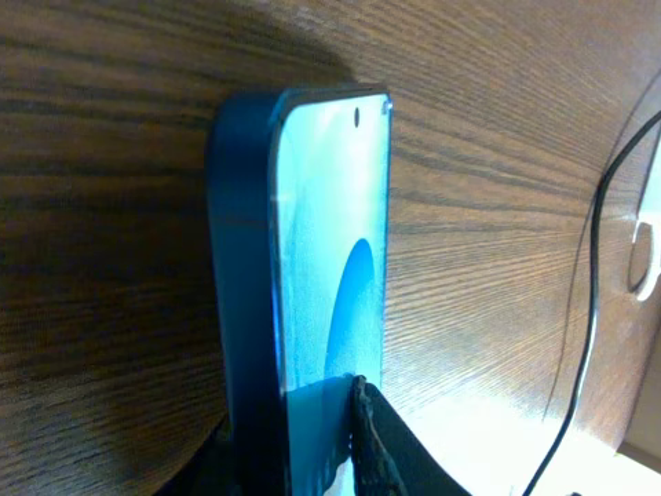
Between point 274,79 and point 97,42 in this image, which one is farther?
point 274,79

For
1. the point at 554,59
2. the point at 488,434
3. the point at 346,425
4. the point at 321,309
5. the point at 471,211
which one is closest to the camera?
the point at 321,309

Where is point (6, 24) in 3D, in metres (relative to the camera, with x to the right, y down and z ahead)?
(-0.045, -0.031, 0.060)

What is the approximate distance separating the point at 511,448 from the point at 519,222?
154mm

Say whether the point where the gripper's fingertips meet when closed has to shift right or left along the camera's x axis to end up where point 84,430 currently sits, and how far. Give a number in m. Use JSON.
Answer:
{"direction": "left", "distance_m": 0.041}

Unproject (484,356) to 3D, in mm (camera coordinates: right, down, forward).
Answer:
(71, 50, 208)

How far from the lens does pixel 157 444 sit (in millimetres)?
93

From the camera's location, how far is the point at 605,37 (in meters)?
0.227

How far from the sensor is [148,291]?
0.084m

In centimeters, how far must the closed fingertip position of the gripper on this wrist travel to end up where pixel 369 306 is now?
2.6

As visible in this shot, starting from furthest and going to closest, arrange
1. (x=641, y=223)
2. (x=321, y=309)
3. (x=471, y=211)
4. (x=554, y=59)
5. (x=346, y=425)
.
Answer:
(x=641, y=223) → (x=554, y=59) → (x=471, y=211) → (x=346, y=425) → (x=321, y=309)

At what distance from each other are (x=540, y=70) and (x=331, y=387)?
0.556ft

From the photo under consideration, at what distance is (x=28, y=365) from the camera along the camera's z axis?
0.234ft

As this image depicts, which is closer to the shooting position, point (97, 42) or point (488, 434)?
point (97, 42)

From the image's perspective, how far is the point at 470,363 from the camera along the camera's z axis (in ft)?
0.651

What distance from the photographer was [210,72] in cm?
8.3

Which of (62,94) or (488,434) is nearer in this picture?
(62,94)

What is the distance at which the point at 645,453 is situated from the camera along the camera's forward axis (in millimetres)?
749

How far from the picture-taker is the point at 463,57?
142mm

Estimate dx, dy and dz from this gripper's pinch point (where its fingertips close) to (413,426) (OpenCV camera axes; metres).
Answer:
(0.037, 0.035, 0.079)

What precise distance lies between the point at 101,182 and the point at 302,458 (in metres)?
0.054

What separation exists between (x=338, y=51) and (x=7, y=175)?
73 millimetres

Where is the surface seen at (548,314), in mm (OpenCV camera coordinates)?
(127, 39, 264)

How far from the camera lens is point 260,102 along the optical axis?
0.050 m

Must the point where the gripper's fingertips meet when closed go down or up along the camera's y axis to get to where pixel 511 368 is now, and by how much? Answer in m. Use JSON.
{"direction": "down", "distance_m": 0.030}

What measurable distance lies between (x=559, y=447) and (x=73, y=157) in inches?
15.90

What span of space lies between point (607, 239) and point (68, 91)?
0.351 metres
